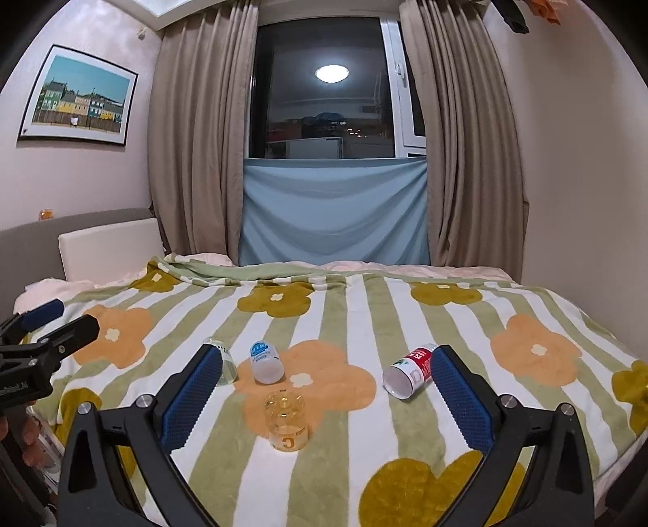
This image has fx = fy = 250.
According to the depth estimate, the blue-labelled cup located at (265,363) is 41.5 cm from the camera.
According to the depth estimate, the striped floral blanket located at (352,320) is 64.3 cm from the camera.
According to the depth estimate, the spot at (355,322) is 63.3 cm from the camera.
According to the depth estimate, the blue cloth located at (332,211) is 129.9 cm from the camera.
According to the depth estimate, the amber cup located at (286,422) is 26.5 cm from the camera.
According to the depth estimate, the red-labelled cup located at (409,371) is 36.1 cm from the camera.
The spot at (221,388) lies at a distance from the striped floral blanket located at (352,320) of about 37.4 cm.
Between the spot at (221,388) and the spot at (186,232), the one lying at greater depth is the spot at (186,232).
